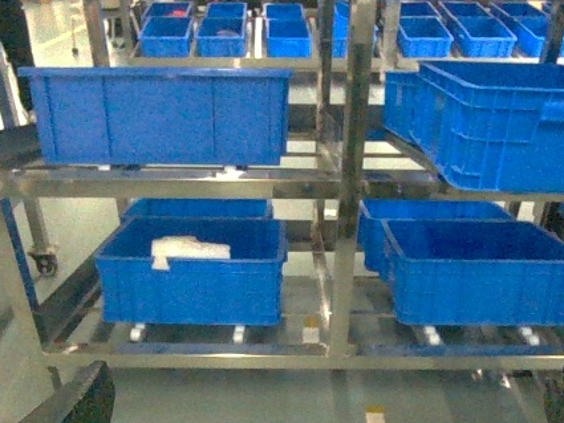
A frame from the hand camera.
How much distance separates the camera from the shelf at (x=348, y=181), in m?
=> The camera is 0.95 m from the shelf at (x=348, y=181).
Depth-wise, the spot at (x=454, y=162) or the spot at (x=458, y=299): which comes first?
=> I'd say the spot at (x=454, y=162).
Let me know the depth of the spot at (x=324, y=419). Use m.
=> 1.31 m.
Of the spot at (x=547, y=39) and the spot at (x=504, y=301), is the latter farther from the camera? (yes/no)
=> No
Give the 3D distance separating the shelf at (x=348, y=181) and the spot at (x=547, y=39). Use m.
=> I'd say 1.00 m.
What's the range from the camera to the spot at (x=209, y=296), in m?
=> I'd estimate 1.22 m.
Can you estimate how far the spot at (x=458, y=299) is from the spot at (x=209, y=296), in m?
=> Straight line: 0.57 m.
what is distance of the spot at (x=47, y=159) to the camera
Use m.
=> It's 1.01 m away.
